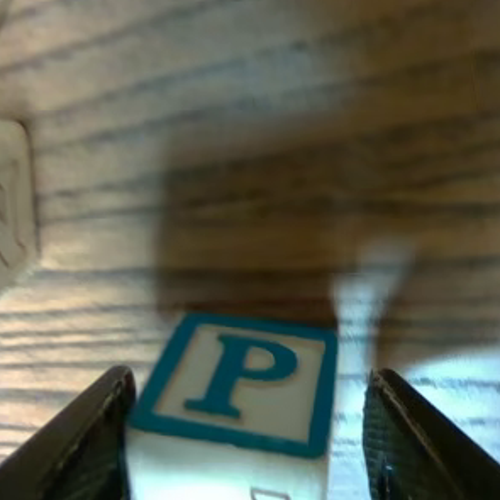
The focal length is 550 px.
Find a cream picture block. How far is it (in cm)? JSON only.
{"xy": [231, 416], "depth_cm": 8.0}
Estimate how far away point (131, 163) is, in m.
0.097
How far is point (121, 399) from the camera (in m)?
0.082
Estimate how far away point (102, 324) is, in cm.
11.3
